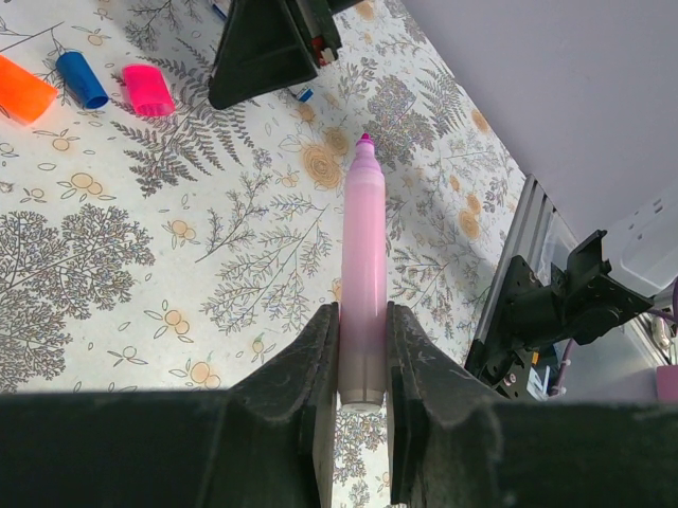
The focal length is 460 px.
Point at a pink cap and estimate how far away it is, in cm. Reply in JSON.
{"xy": [143, 78], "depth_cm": 30.2}
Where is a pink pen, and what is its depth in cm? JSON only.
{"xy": [361, 322], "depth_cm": 13.2}
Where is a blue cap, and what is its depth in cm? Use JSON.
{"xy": [81, 79], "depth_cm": 27.3}
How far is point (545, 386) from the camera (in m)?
0.541
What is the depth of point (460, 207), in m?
0.557
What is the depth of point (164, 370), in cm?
26.0
